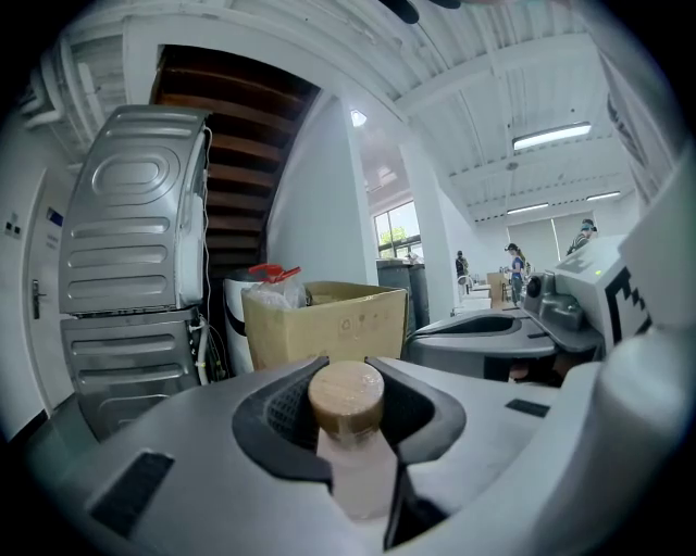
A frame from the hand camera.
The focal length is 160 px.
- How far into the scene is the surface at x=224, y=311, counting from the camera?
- approx. 110.0 cm
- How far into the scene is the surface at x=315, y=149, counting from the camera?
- approx. 116.8 cm
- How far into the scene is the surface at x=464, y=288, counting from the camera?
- approx. 256.4 cm
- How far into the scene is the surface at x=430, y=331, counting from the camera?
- approx. 12.4 cm
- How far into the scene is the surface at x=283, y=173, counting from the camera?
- approx. 142.7 cm
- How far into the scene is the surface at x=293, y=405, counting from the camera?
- approx. 6.3 cm
